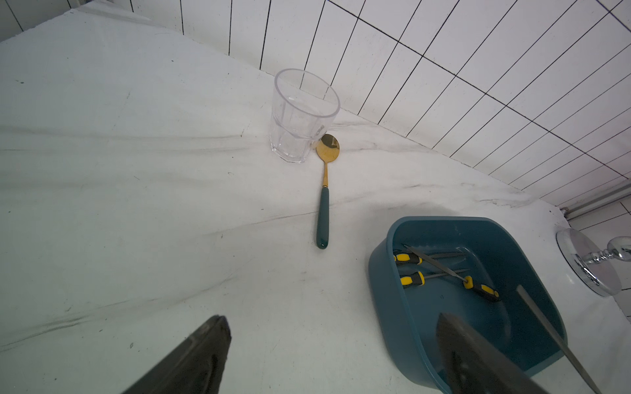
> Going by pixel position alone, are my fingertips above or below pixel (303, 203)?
below
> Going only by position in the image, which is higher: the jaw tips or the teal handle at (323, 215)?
the teal handle at (323, 215)
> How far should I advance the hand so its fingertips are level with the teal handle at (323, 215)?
0.180 meters
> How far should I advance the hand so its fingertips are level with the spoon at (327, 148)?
0.276 meters
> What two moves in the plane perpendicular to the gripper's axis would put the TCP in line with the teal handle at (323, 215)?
left by 0.003 meters, down by 0.058 meters
